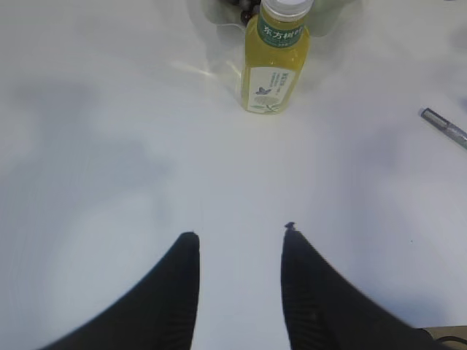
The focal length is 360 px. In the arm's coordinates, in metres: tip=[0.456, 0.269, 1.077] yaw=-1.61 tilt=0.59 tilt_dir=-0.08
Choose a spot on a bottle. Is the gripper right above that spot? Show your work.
Bottle: pixel (278, 36)
Going straight down, the gripper lands at: (227, 248)
Offset right in the picture ≈ 0.038 m
Offset up in the picture ≈ 0.179 m
Picture right, in the arm's axes = (cos(yaw), sin(yaw)) = (cos(-1.61), sin(-1.61)) = (-0.039, -0.999)
Picture up, in the arm's axes = (-sin(yaw), cos(yaw)) = (0.999, -0.039)
Move = offset right × picture right + offset up × picture up = 0.038 × (-0.039, -0.999) + 0.179 × (0.999, -0.039) = (0.177, -0.045) m
New position = tip + move = (0.456, 0.269) + (0.177, -0.045) = (0.633, 0.224) m
Distance to move = √(0.177² + (-0.045)²) = 0.183 m
Lined up (within 0.02 m)? 0.183 ≥ 0.02, so no
